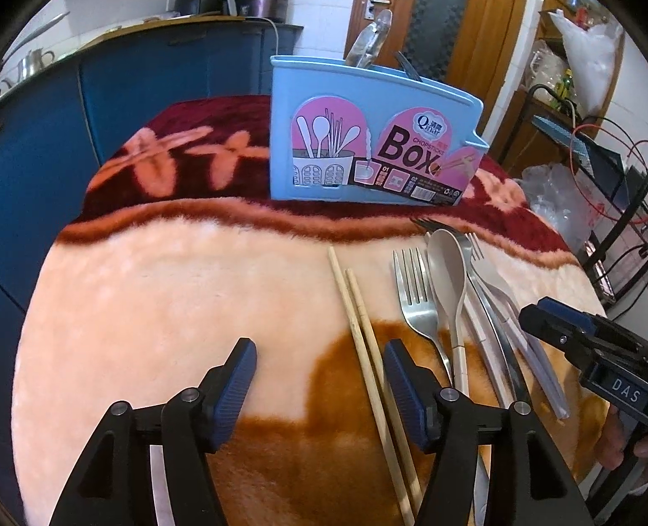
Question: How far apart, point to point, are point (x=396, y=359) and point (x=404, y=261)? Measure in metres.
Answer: about 0.078 m

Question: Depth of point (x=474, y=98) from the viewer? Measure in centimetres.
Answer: about 18.6 cm

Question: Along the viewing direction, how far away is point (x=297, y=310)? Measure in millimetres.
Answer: about 134 mm

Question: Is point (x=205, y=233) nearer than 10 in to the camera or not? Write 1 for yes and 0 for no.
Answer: 1

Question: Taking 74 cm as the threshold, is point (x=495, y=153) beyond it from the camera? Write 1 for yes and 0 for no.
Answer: 1

